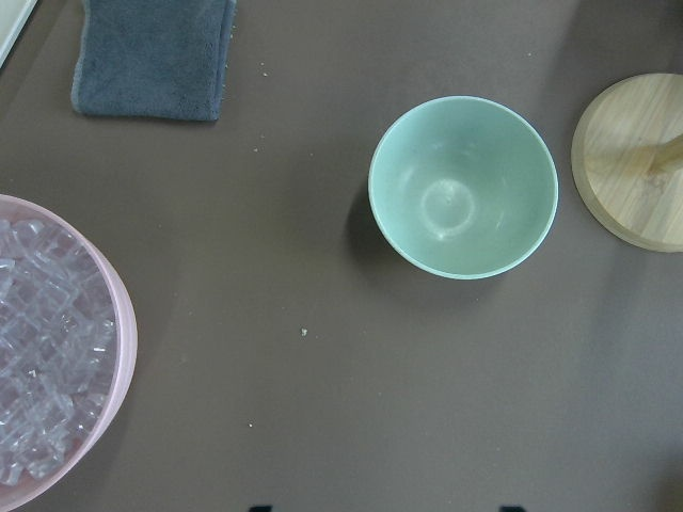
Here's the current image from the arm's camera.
**From this vantage point, how far off is the surface at (518, 187) in m? Number only.**
0.373

**Quick one: the surface at (151, 203) or the surface at (75, 276), which is farther out from the camera?**
surface at (151, 203)

**Give the depth of the surface at (148, 181) relative to the camera. Use m. Number only.**
0.412

**What's the distance from my viewpoint to the surface at (90, 114) in m? Number only.**
0.415

**how far away is the surface at (463, 186) from the camera in this shot
Use m. Number only.**
0.395

**Along the viewing direction, how far away is the surface at (332, 45) in m? Number only.**
0.427

